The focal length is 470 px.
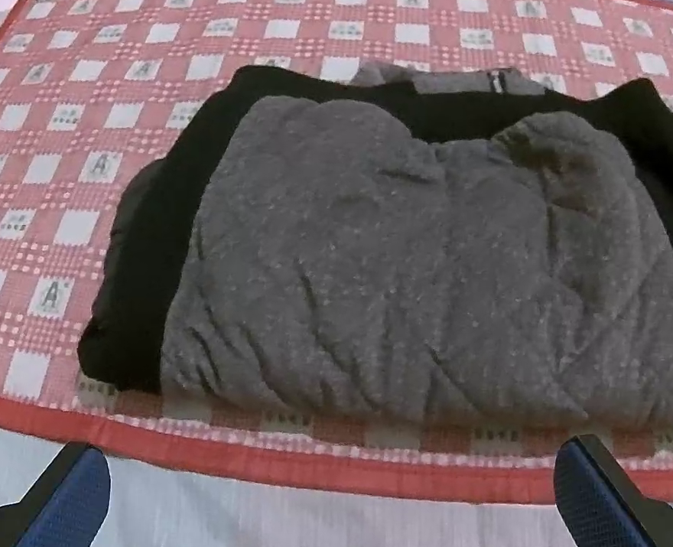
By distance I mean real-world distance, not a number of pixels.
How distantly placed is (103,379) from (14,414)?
10.7cm

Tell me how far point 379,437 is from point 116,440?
0.735ft

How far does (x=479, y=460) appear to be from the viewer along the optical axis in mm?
372

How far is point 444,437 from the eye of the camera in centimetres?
38.1

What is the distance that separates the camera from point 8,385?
0.380 m

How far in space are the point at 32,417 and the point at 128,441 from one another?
102 millimetres

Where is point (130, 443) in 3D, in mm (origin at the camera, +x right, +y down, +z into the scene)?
(-175, 146, 371)

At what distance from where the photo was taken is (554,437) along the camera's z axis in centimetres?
37.6

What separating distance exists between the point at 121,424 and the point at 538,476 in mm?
359

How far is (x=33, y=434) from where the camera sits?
36.8cm

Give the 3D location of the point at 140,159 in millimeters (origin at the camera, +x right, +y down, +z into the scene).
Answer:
(-211, -123, 485)

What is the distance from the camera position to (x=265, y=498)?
1.190 ft

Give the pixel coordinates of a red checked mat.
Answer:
[14, 190]

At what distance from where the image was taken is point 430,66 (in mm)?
542

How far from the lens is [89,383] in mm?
390
